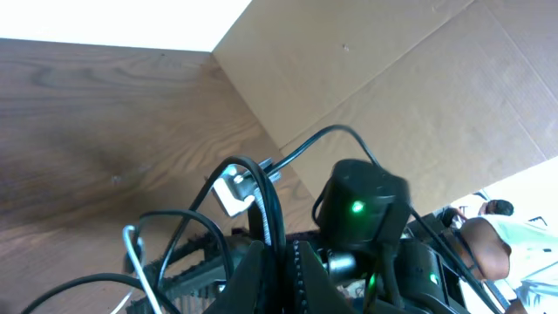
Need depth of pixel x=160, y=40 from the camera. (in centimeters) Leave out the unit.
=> 75.3
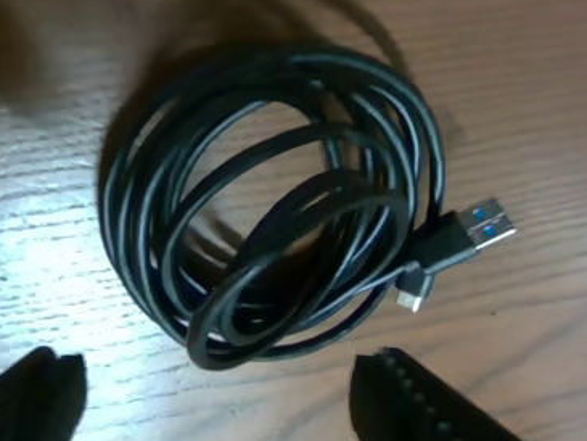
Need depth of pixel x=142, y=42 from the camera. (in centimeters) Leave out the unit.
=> 12.8
